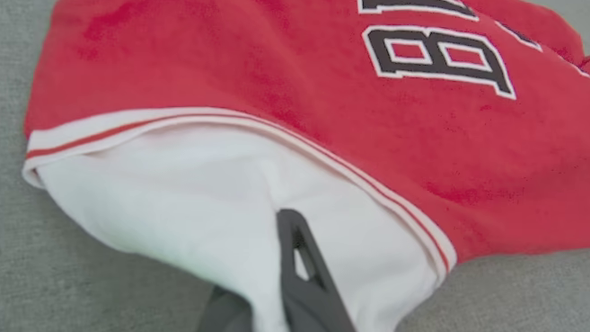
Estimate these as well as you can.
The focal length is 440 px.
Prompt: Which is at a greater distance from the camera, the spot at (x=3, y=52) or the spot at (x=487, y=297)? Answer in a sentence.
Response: The farther one is the spot at (x=487, y=297).

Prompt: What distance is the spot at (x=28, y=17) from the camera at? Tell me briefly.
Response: Close to 17.9 centimetres.

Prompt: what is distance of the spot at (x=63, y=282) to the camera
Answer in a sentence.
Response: The depth is 13.4 centimetres.

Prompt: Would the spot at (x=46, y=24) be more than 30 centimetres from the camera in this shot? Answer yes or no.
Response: No.

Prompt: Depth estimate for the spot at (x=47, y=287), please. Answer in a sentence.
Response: I'd say 13.2 centimetres.

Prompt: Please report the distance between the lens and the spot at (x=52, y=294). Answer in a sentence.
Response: It's about 13.1 centimetres away.

